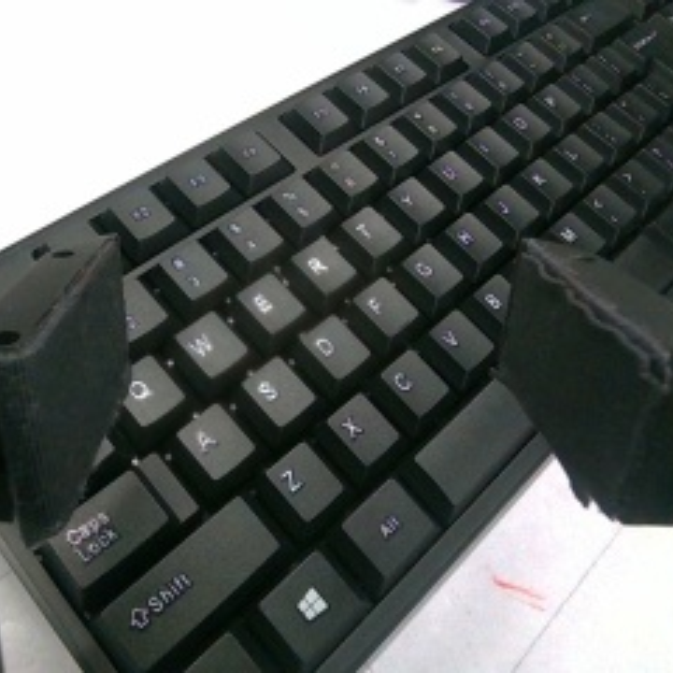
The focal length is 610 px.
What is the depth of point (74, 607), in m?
0.121
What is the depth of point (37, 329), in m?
0.078
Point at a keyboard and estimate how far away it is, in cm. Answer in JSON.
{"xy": [321, 450], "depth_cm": 14.1}
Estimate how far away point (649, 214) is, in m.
0.194
